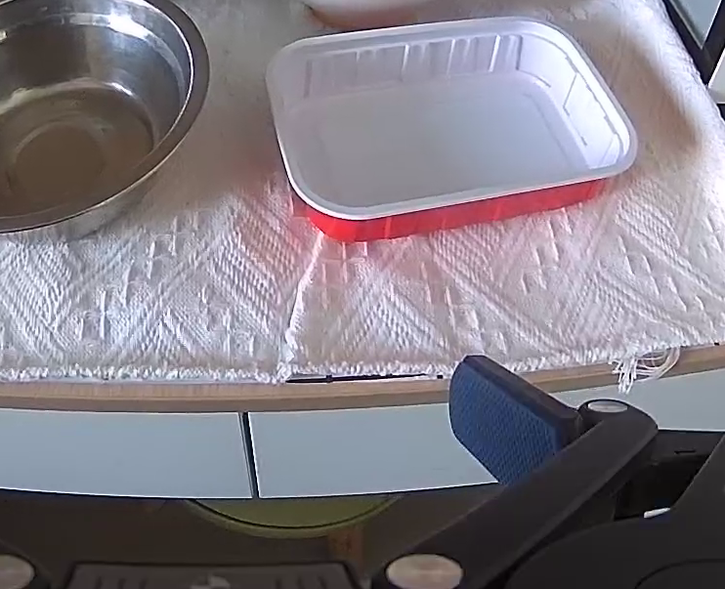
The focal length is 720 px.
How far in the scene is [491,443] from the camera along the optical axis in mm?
119

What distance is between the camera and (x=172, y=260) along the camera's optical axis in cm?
32.2

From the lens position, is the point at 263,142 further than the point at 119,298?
Yes

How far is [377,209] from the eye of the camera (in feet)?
1.015

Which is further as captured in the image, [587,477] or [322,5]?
[322,5]

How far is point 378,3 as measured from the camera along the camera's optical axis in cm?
36.1

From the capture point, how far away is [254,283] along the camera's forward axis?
319 mm

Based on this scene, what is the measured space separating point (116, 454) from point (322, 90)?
0.707ft

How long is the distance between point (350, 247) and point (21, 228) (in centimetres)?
14.5

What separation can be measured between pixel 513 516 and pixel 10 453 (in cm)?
31.5

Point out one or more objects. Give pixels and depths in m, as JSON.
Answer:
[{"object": "steel bowl", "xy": [37, 106], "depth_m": 0.359}]

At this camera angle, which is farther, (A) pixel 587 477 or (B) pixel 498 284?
(B) pixel 498 284

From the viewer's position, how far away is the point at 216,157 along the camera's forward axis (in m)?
0.356

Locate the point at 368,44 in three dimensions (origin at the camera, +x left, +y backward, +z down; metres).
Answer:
(-0.006, -0.367, -0.130)

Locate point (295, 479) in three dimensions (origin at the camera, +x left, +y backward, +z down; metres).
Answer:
(0.032, -0.370, 0.096)

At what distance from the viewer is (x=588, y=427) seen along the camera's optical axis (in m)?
0.096

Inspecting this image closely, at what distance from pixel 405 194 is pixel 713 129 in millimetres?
181

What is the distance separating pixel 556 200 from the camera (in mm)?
346
